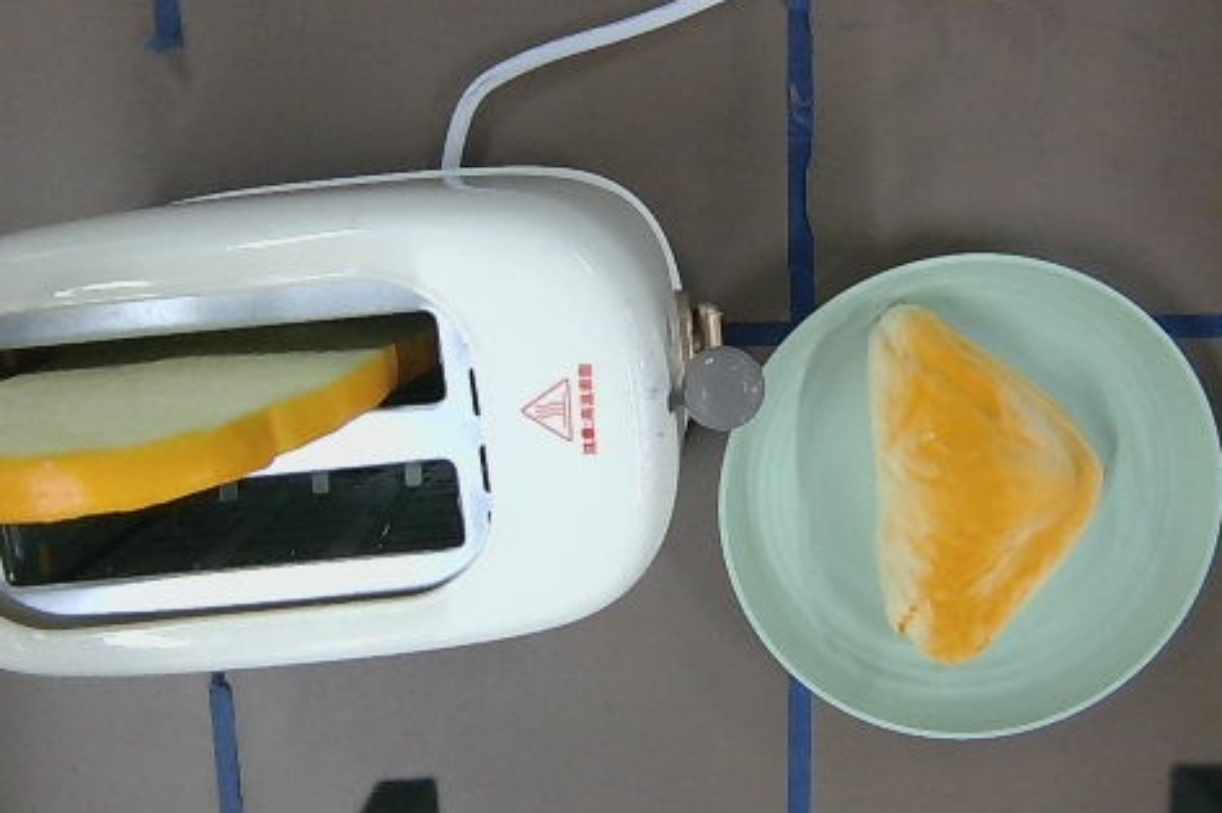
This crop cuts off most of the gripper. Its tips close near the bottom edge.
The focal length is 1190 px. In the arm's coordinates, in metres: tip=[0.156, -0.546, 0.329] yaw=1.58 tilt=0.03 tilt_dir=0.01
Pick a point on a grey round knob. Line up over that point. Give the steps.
Grey round knob: pixel (722, 391)
Where the gripper would land: (739, 412)
Gap right in the picture ≈ -0.008 m
Gap up in the picture ≈ 0.028 m
Picture right, in the arm's axes = (cos(yaw), sin(yaw)) = (cos(1.58), sin(1.58)) = (-0.009, 1.000)
Picture up, in the arm's axes = (-sin(yaw), cos(yaw)) = (-1.000, -0.009)
Move = gap right × picture right + gap up × picture up = -0.008 × (-0.009, 1.000) + 0.028 × (-1.000, -0.009) = (-0.028, -0.008) m
Target = tip + move = (0.156, -0.546) + (-0.028, -0.008) = (0.128, -0.554) m
Distance to move = √((-0.028)² + (-0.008)²) = 0.029 m
Lined up already (within 0.02 m)? 0.029 ≥ 0.02, so no
